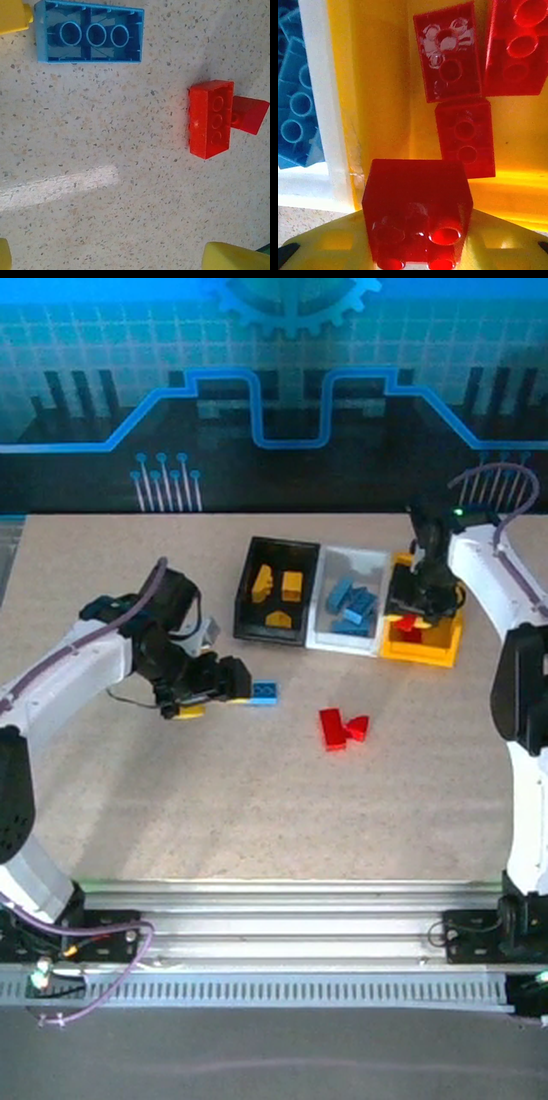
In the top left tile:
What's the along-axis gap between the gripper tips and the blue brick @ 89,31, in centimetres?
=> Around 10.2 centimetres forward.
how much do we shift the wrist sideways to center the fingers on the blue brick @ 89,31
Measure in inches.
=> 0.4 inches to the left, roughly.
